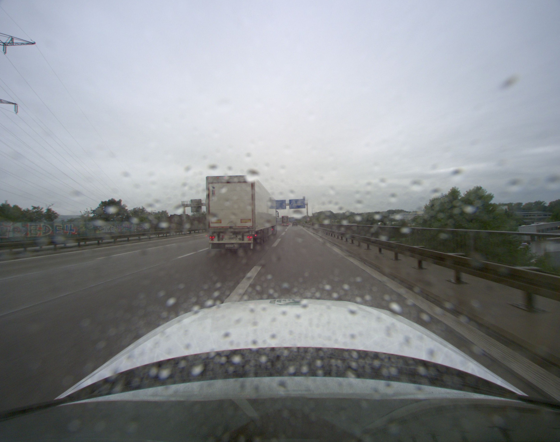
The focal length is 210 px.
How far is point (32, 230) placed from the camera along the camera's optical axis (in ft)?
89.5

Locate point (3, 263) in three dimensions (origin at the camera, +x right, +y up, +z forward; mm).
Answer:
(-12083, -1867, 9014)

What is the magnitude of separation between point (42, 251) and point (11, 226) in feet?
75.5

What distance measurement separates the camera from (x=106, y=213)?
4516 cm

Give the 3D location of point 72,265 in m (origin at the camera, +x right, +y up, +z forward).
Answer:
(-8.08, -1.75, 8.03)

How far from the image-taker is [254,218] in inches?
409

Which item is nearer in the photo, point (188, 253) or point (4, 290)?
point (4, 290)

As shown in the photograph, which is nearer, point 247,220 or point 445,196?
point 247,220

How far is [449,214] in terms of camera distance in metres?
28.3

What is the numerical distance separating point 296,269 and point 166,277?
12.6 ft

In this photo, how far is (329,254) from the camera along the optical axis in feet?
30.9

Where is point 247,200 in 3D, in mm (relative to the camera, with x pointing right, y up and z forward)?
(-1717, 889, 9931)

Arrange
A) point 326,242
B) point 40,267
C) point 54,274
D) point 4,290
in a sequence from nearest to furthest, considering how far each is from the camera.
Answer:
point 4,290, point 54,274, point 40,267, point 326,242

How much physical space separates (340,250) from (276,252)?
323 cm

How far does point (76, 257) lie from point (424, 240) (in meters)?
15.2

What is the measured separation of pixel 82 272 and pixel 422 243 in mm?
11310

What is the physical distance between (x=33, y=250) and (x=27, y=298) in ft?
36.6

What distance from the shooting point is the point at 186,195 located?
31.9ft

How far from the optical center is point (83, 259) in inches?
374

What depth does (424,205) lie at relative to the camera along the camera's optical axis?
34.7 m

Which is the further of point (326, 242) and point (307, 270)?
point (326, 242)

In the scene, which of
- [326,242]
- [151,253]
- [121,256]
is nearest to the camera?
[121,256]

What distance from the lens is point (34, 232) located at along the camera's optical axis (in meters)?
27.5
